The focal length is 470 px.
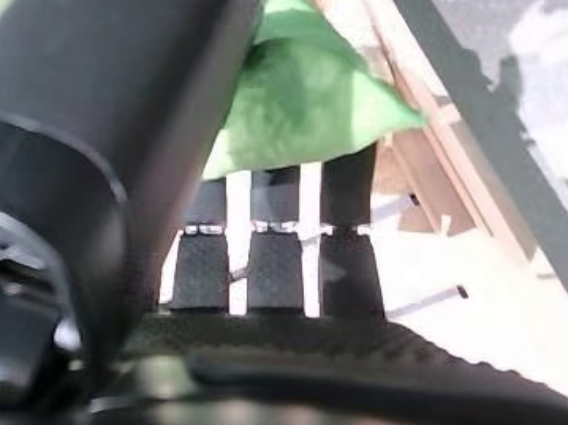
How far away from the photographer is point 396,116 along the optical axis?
4.19 inches

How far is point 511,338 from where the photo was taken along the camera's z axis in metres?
0.339

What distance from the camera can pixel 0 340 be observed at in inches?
1.89

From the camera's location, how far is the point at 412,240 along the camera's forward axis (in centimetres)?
38.3

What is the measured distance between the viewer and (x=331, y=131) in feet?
0.350

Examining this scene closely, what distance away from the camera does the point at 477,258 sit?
0.354 meters
